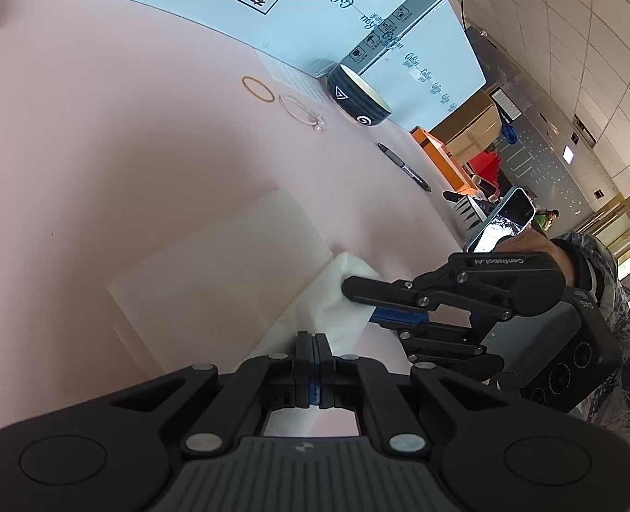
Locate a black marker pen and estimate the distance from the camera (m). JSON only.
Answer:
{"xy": [403, 167], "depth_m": 0.544}

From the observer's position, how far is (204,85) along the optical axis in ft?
0.857

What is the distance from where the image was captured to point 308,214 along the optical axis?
254 millimetres

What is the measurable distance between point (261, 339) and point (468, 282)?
4.84 inches

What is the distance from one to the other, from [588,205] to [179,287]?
6540 mm

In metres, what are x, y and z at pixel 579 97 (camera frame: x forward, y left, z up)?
(3.343, -3.625, 2.156)

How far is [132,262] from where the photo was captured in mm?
132

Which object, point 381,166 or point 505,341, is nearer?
point 505,341

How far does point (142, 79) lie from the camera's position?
207mm

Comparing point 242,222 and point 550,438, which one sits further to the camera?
point 242,222

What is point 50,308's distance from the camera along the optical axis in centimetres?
9.6

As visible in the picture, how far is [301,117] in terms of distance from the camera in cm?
36.6

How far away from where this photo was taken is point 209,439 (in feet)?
0.194

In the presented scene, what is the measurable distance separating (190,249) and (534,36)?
5110 mm

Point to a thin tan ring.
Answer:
[258, 88]

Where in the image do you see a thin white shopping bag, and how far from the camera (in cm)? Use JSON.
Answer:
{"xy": [220, 276], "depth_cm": 16.4}

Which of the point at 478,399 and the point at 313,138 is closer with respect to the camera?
the point at 478,399

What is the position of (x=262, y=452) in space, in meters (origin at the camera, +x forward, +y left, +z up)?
(0.055, 0.009, -0.036)

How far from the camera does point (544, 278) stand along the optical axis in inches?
7.28

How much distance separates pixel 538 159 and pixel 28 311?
688.3cm
